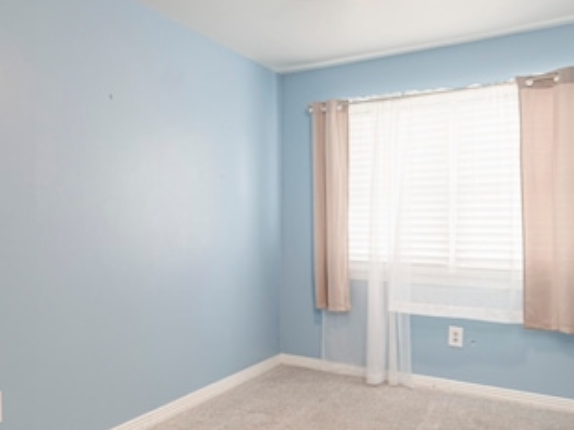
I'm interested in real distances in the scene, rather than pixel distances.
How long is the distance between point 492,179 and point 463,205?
0.78 ft

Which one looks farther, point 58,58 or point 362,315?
point 362,315

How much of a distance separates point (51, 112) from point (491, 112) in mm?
2666

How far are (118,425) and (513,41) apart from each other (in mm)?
3282

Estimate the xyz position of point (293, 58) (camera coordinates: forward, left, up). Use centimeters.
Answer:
(401, -2, 113)

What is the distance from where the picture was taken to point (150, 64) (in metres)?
2.97

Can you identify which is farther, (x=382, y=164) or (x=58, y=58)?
(x=382, y=164)

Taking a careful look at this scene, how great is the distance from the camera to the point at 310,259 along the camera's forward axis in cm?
423

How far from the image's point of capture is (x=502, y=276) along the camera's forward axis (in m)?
3.60

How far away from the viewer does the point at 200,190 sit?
3398mm

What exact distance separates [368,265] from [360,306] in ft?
1.06

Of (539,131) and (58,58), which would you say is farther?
(539,131)

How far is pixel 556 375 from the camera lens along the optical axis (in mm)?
3489

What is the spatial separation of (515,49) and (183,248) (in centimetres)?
242

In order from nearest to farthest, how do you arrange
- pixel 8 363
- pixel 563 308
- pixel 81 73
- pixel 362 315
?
pixel 8 363 < pixel 81 73 < pixel 563 308 < pixel 362 315

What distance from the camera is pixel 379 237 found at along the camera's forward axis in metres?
3.89

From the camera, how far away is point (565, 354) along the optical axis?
347 cm

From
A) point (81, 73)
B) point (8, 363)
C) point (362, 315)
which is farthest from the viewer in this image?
point (362, 315)

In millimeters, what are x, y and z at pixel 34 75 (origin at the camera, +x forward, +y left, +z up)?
(2264, 1111, 611)

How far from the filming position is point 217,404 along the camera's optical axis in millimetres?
3289

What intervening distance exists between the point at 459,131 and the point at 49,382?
9.49 ft

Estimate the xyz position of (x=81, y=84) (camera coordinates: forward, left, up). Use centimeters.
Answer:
(250, 99, 62)

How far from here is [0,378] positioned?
2.08 metres
